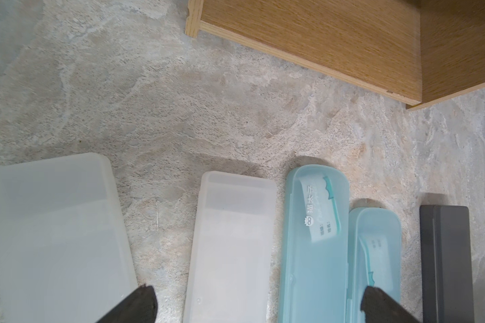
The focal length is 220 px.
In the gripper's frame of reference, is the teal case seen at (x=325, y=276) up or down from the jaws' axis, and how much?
down: 111 millimetres
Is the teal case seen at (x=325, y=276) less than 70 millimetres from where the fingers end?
no
